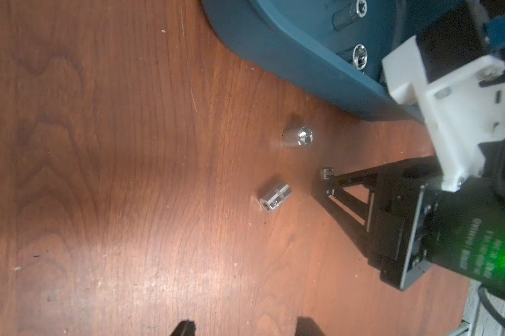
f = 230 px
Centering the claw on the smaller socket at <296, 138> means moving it 0.040 m to the right and 0.043 m up.
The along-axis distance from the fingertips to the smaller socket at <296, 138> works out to 0.127 m.
